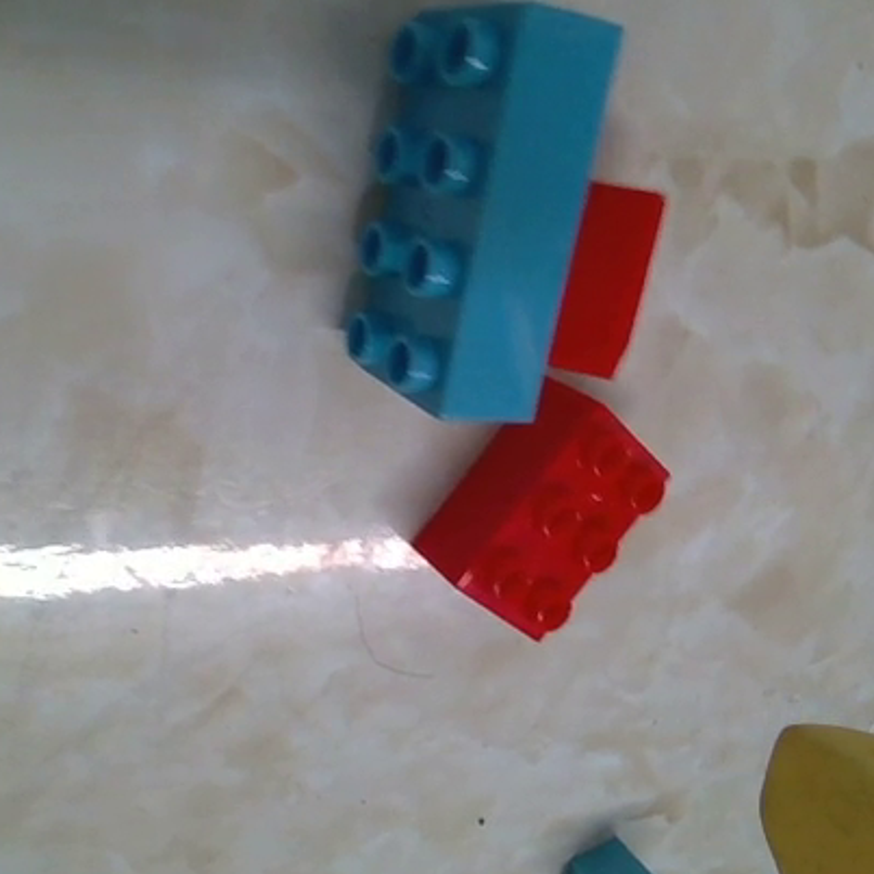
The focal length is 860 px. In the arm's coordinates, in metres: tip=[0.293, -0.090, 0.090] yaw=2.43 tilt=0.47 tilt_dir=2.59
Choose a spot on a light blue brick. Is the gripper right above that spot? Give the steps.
Light blue brick: at (491, 204)
Going straight down, the gripper lands at: (155, 494)
Gap right in the image ~ 0.046 m
Gap up in the image ~ 0.053 m
Image right, in the arm's axes = (cos(yaw), sin(yaw)) = (cos(2.43), sin(2.43)) = (-0.757, 0.653)
Image up, in the arm's axes = (-sin(yaw), cos(yaw)) = (-0.653, -0.757)
Move = gap right * image right + gap up * image up = 0.046 * (-0.757, 0.653) + 0.053 * (-0.653, -0.757) = (-0.069, -0.010) m
Goal = tip + move = (0.293, -0.090) + (-0.069, -0.010) = (0.224, -0.100) m
Length of the move = sqrt((-0.069)**2 + (-0.010)**2) = 0.070 m
Lined up (within 0.02 m)? 0.070 >= 0.02, so no
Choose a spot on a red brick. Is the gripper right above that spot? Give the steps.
Red brick: at (545, 508)
Going straight down, the gripper lands at: (155, 494)
Gap right in the image ~ 0.073 m
Gap up in the image ~ -0.008 m
Image right, in the arm's axes = (cos(yaw), sin(yaw)) = (cos(2.43), sin(2.43)) = (-0.757, 0.653)
Image up, in the arm's axes = (-sin(yaw), cos(yaw)) = (-0.653, -0.757)
Move = gap right * image right + gap up * image up = 0.073 * (-0.757, 0.653) + (-0.008) * (-0.653, -0.757) = (-0.050, 0.054) m
Goal = tip + move = (0.293, -0.090) + (-0.050, 0.054) = (0.243, -0.036) m
Length of the move = sqrt((-0.050)**2 + 0.054**2) = 0.074 m
Lined up (within 0.02 m)? 0.074 >= 0.02, so no
